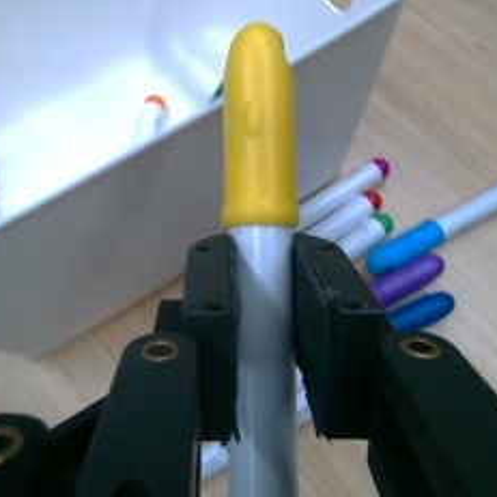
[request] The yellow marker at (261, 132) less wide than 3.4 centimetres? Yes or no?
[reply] yes
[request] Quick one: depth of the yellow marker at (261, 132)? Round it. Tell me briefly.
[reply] Estimated at 10 centimetres.
